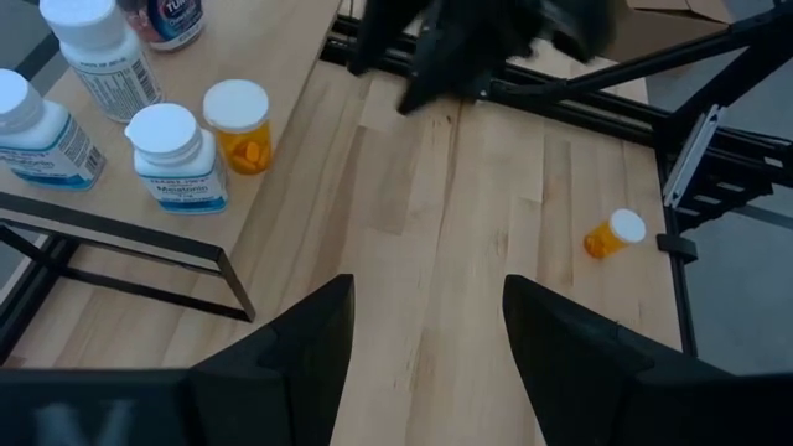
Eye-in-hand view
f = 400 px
Is the carried orange bottle at 236,98 narrow enough for a parallel gripper with a 2 centimetres stroke?
1. Yes
2. No
2
Which direction, right or left, would a robot push the white bottle at 100,42 to get it to the carried orange bottle at 236,98?
1. right
2. left
1
